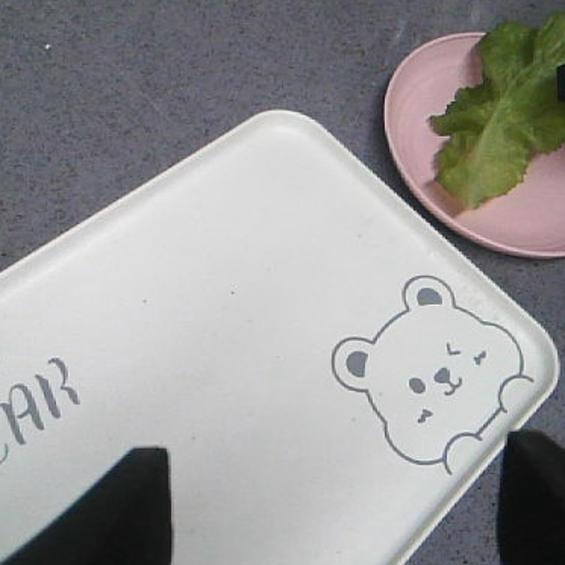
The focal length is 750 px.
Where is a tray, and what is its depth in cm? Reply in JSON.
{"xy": [259, 317], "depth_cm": 45.5}
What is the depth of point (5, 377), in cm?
40.6
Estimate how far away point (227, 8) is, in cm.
58.0
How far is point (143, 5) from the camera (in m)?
0.564
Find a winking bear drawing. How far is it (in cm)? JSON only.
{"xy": [437, 370], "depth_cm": 46.4}
